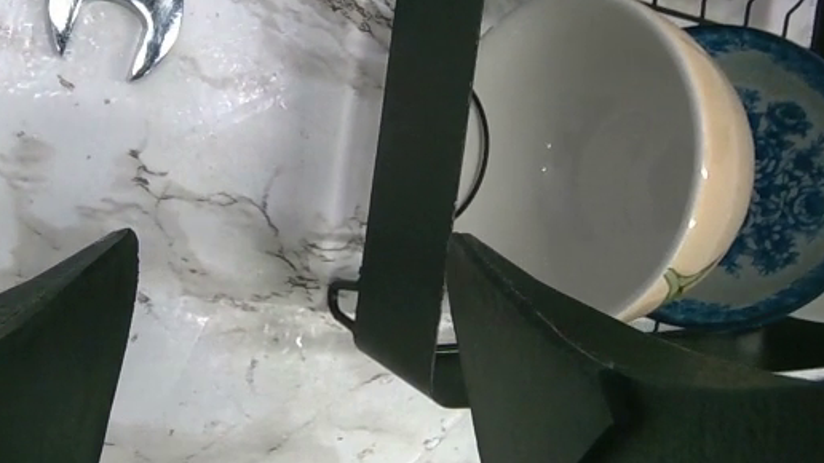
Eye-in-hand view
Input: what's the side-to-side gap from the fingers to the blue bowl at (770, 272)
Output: 16.7 cm to the right
